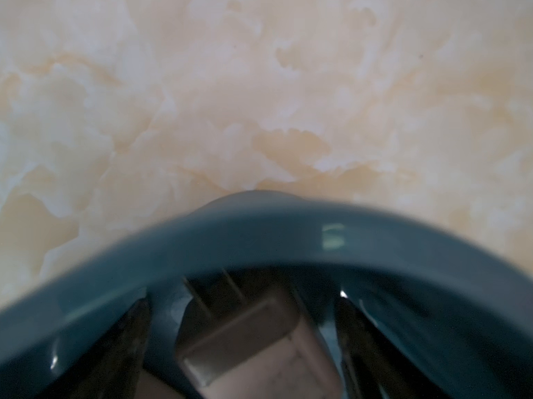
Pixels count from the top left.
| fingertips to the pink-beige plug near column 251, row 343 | 2.8 centimeters. |
